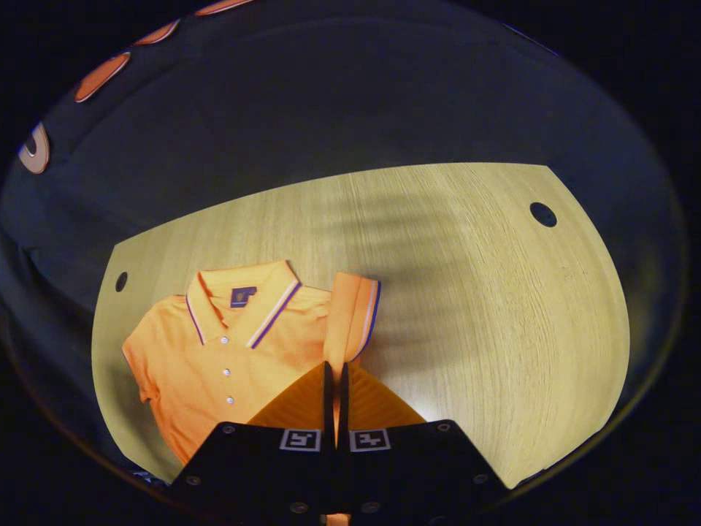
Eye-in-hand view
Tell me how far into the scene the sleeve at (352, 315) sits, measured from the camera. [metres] 0.161 metres
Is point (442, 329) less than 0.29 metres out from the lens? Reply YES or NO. YES
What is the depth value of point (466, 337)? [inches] 8.3 inches
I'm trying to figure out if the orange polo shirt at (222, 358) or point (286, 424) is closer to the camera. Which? point (286, 424)
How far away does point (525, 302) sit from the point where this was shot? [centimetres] 21.5 centimetres
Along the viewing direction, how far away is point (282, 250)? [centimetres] 30.6 centimetres
